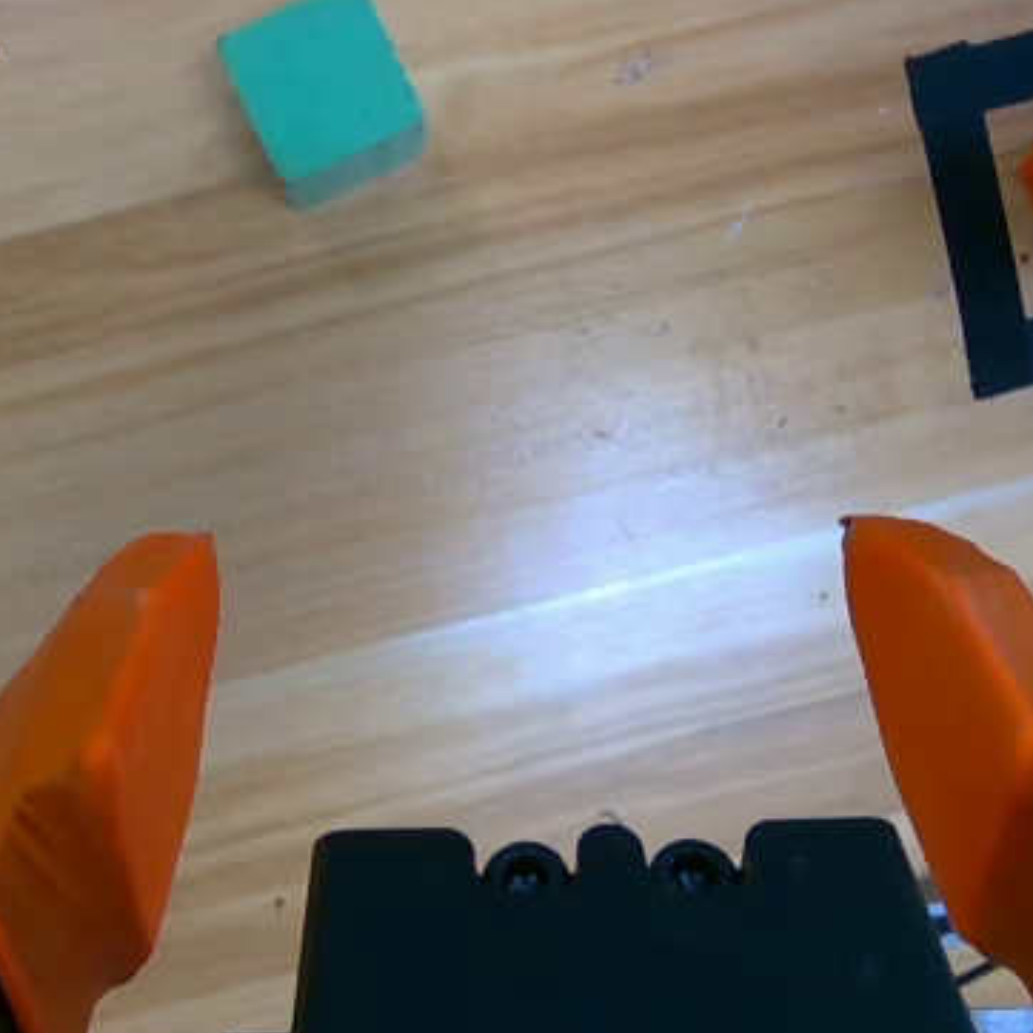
Measured across, the green cube comes to 41 mm.
Of the square and the green cube, the more remote from the camera is the square.
